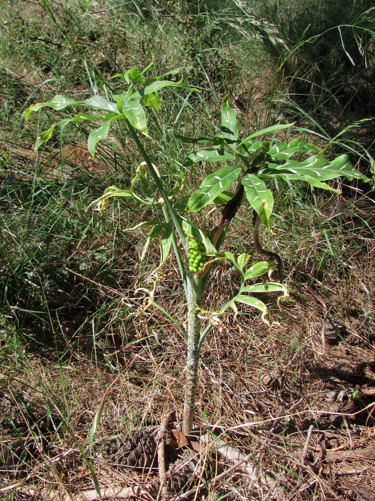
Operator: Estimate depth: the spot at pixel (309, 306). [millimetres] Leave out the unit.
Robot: 1368
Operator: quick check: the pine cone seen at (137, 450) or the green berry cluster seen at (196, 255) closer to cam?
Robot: green berry cluster
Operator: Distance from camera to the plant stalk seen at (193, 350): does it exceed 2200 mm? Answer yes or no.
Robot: No
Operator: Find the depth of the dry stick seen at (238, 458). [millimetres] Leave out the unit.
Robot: 1066
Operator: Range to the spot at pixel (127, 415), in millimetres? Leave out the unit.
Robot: 1161
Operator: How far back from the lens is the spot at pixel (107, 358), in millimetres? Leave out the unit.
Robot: 1294
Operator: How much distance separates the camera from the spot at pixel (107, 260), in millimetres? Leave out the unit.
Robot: 1363
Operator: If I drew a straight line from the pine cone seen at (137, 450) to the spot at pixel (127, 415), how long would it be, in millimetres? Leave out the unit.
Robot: 106
